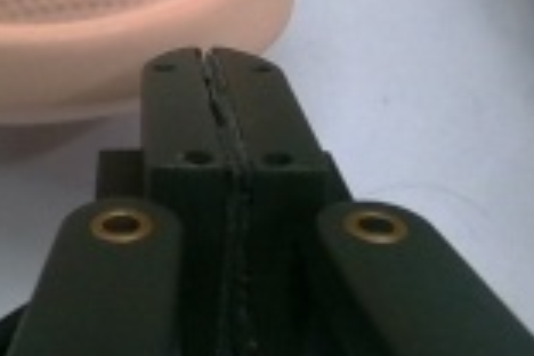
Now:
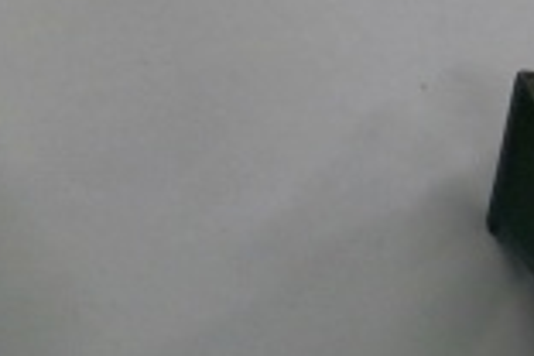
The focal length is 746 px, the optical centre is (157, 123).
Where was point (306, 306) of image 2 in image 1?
out of view
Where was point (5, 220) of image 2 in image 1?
out of view
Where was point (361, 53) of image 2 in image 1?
out of view
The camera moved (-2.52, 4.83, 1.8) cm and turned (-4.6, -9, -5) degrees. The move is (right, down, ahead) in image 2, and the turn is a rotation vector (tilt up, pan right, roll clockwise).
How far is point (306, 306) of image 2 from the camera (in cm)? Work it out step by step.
Match in image 1: out of view, so can't triangulate
Depth by eye ≈ 10.1 cm
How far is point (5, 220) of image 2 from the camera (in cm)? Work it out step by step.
Match in image 1: out of view, so can't triangulate
Depth by eye ≈ 10.6 cm
